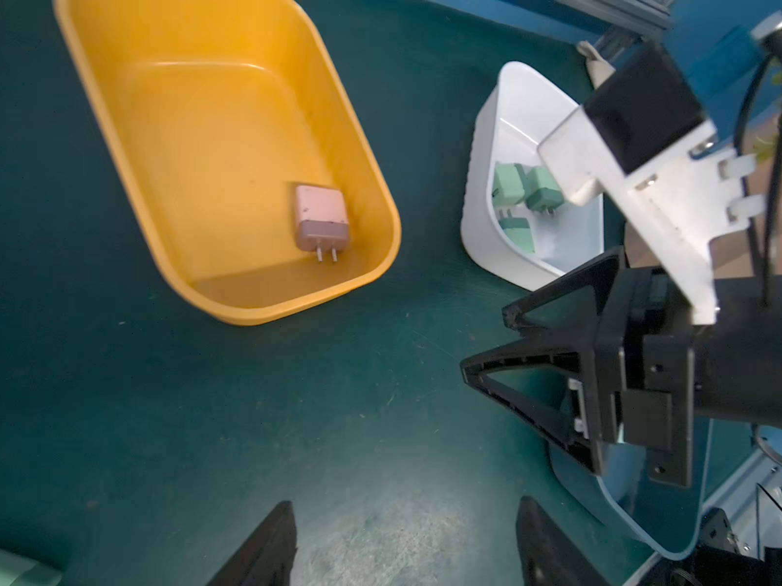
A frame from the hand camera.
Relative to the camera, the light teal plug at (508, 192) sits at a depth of 38 centimetres.
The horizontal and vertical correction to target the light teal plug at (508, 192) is 12 centimetres to the right and 3 centimetres up.
